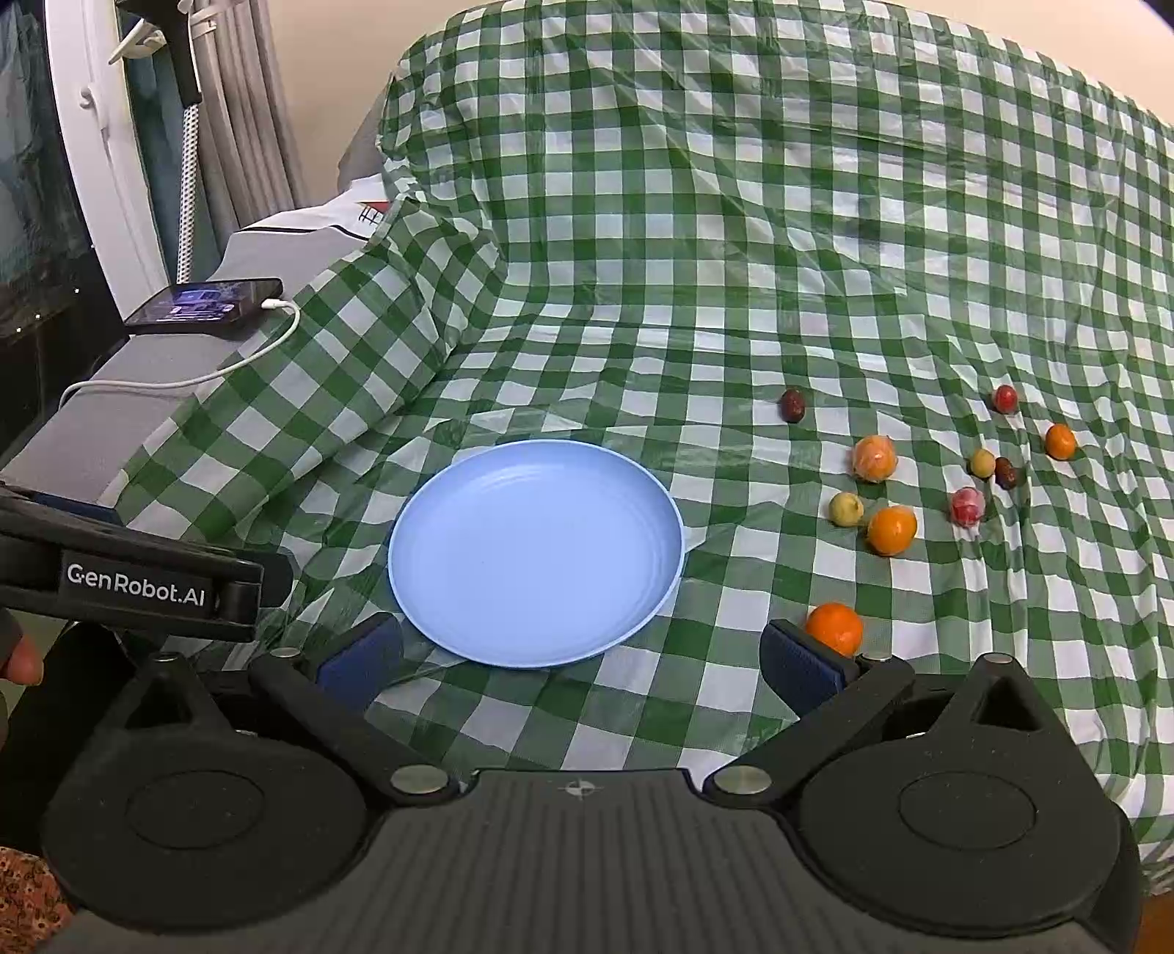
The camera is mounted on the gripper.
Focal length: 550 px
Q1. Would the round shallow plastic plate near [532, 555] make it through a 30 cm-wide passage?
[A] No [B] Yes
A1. B

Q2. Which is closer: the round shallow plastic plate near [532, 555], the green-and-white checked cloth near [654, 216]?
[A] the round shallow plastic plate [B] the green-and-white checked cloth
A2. A

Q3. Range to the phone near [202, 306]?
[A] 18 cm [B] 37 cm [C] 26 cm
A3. B

